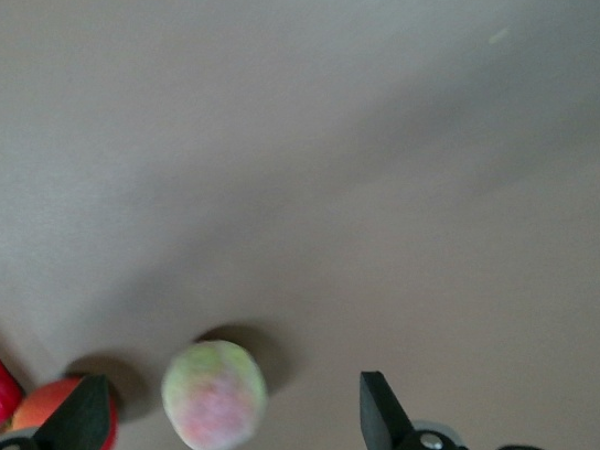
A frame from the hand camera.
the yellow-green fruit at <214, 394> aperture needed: 0.071 metres.
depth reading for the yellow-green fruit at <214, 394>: 0.286 metres.
